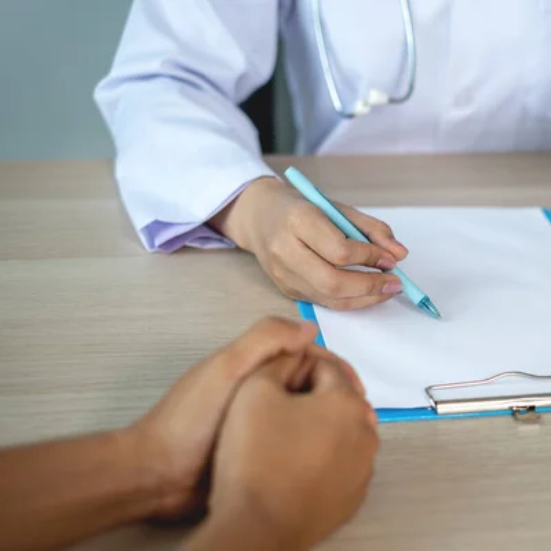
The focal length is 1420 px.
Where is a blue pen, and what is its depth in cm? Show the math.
Location: (356, 236)
Endpoints: (287, 170), (441, 317)
Apparent size = sqrt((441 - 287)**2 + (317 - 170)**2) = 213 px
Physical size ~ 15.1 cm
Depth = focal length * physical size / apparent size = 1420 * 15.1 / 213 = 100.7 cm
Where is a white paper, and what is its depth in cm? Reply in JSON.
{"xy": [489, 313], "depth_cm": 98.9}
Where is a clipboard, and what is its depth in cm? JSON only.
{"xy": [540, 401], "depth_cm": 88.2}
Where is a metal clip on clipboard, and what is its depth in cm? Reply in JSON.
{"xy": [525, 400], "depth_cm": 87.9}
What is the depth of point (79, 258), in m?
1.047
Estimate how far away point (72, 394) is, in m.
0.874
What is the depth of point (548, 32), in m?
1.317
